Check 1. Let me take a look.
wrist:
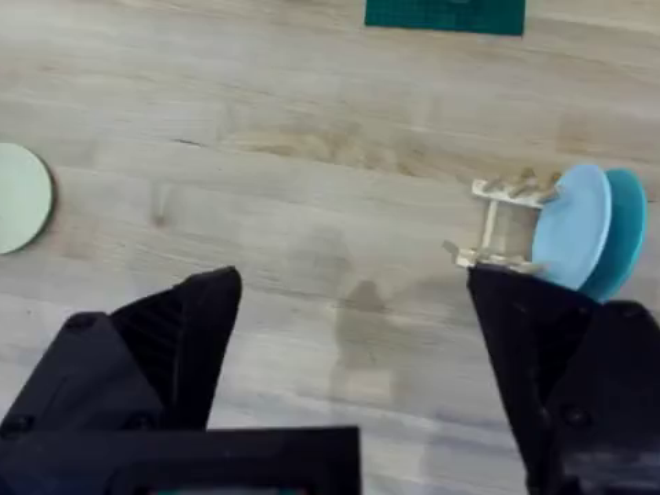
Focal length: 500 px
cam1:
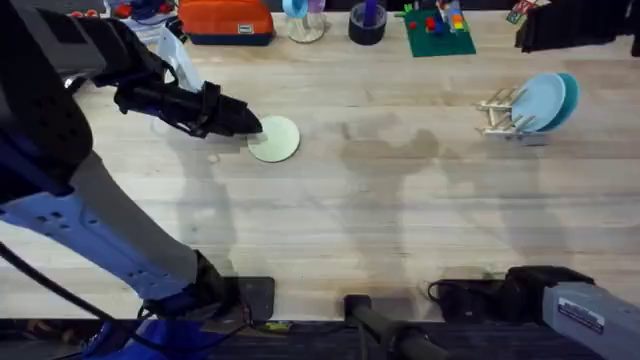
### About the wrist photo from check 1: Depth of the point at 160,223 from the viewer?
roughly 20.1 inches

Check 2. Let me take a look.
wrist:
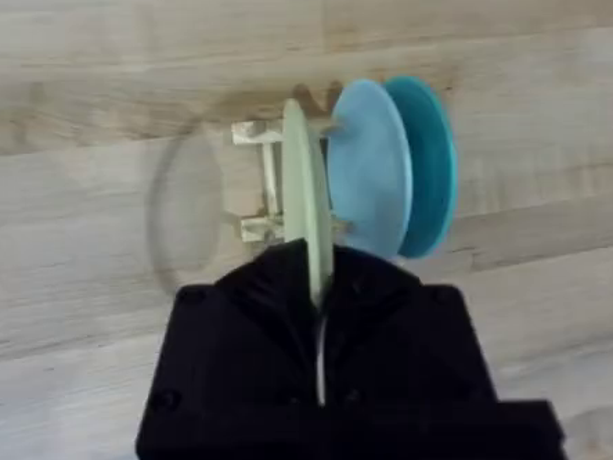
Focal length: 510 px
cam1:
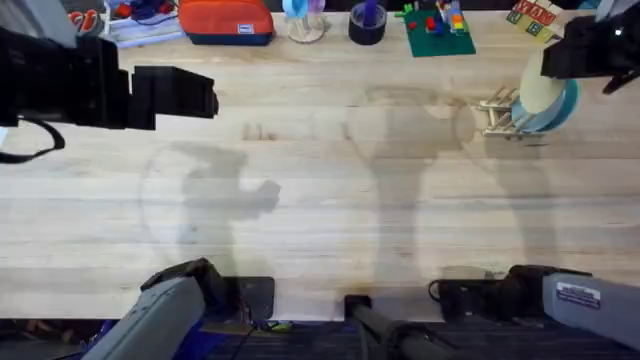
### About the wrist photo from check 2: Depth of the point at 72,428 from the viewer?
roughly 14.3 inches

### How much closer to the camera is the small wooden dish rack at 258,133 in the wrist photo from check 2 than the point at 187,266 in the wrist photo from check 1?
6.0 inches

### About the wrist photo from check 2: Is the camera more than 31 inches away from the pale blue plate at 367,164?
no

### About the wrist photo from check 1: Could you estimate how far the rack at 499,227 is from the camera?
roughly 18.7 inches

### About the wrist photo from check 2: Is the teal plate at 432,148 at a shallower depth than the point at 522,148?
yes

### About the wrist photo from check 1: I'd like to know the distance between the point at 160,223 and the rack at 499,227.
roughly 13.1 inches

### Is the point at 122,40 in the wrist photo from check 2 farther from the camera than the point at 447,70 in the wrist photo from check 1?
no

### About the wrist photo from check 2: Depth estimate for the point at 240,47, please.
roughly 14.1 inches

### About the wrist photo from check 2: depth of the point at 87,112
roughly 13.5 inches

